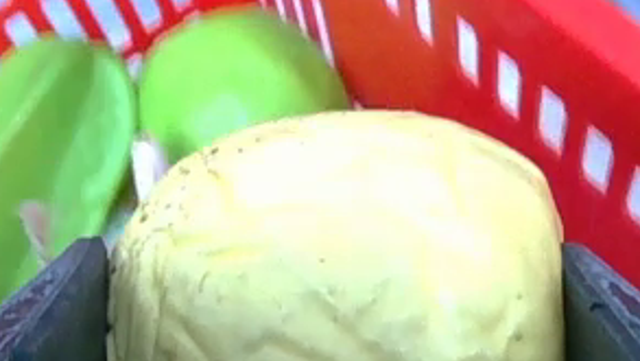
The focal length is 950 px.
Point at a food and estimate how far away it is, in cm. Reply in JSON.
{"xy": [333, 348], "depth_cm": 11.2}
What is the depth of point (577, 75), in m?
0.222
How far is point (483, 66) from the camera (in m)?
0.257
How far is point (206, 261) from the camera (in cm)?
11.9
